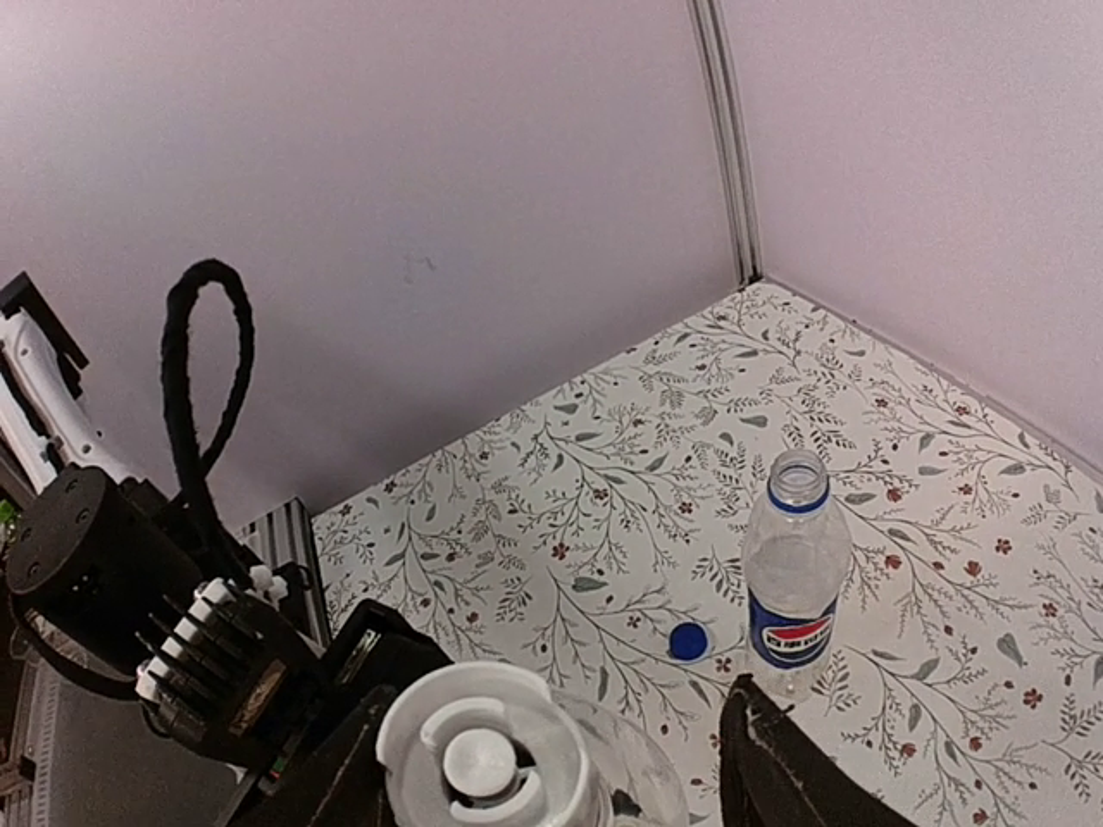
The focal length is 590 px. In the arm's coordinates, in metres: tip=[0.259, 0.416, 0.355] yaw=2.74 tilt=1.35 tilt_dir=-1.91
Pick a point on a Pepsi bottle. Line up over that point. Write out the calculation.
Pepsi bottle: pixel (793, 578)
Going straight down, the gripper lands at: (561, 711)
Error right in the picture ≈ 0.077 m
Error up in the picture ≈ 0.121 m
Picture right, in the arm's axes = (cos(yaw), sin(yaw)) = (cos(2.74), sin(2.74)) = (-0.920, 0.391)
Picture up, in the arm's axes = (-sin(yaw), cos(yaw)) = (-0.391, -0.920)
Move = error right × picture right + error up × picture up = 0.077 × (-0.920, 0.391) + 0.121 × (-0.391, -0.920) = (-0.118, -0.081) m
Goal = tip + move = (0.259, 0.416) + (-0.118, -0.081) = (0.141, 0.335) m
Length of the move = √((-0.118)² + (-0.081)²) = 0.143 m
Lined up before the move (within 0.02 m)? 0.143 ≥ 0.02, so no
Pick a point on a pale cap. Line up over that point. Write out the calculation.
Pale cap: pixel (486, 758)
Going straight down, the gripper lands at: (561, 711)
Error right in the picture ≈ -0.005 m
Error up in the picture ≈ -0.015 m
Picture right, in the arm's axes = (cos(yaw), sin(yaw)) = (cos(2.74), sin(2.74)) = (-0.920, 0.391)
Picture up, in the arm's axes = (-sin(yaw), cos(yaw)) = (-0.391, -0.920)
Move = error right × picture right + error up × picture up = -0.005 × (-0.920, 0.391) + (-0.015) × (-0.391, -0.920) = (0.010, 0.012) m
Goal = tip + move = (0.259, 0.416) + (0.010, 0.012) = (0.269, 0.428) m
Length of the move = √(0.010² + 0.012²) = 0.016 m
Lined up before the move (within 0.02 m)? 0.016 < 0.02, so yes
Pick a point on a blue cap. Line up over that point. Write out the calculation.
Blue cap: pixel (690, 641)
Going straight down, the gripper lands at: (561, 711)
Error right in the picture ≈ 0.014 m
Error up in the picture ≈ 0.184 m
Picture right, in the arm's axes = (cos(yaw), sin(yaw)) = (cos(2.74), sin(2.74)) = (-0.920, 0.391)
Picture up, in the arm's axes = (-sin(yaw), cos(yaw)) = (-0.391, -0.920)
Move = error right × picture right + error up × picture up = 0.014 × (-0.920, 0.391) + 0.184 × (-0.391, -0.920) = (-0.085, -0.164) m
Goal = tip + move = (0.259, 0.416) + (-0.085, -0.164) = (0.174, 0.252) m
Length of the move = √((-0.085)² + (-0.164)²) = 0.185 m
Lined up before the move (within 0.02 m)? 0.185 ≥ 0.02, so no
